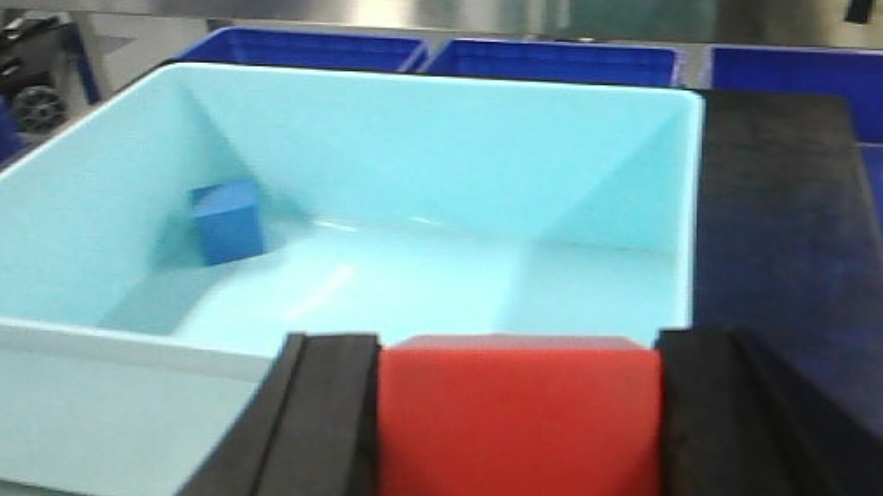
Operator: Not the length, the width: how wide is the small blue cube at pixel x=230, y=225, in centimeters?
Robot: About 3.7 cm.
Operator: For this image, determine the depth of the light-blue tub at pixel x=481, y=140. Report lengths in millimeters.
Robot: The depth is 493 mm.
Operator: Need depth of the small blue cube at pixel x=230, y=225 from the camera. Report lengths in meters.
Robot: Somewhere near 0.495 m.
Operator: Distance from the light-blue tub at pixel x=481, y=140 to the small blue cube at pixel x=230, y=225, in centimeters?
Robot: Close to 15.2 cm.
